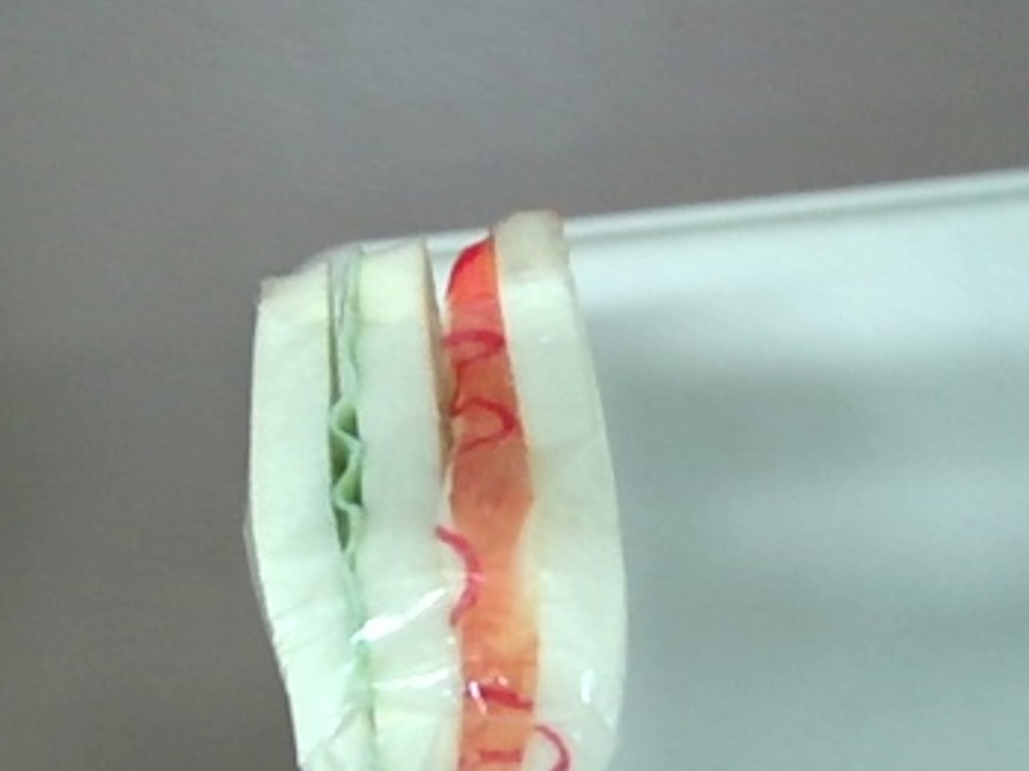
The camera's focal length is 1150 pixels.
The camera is 0.31 m above the tabletop.
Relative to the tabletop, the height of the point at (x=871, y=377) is 0.00 m.
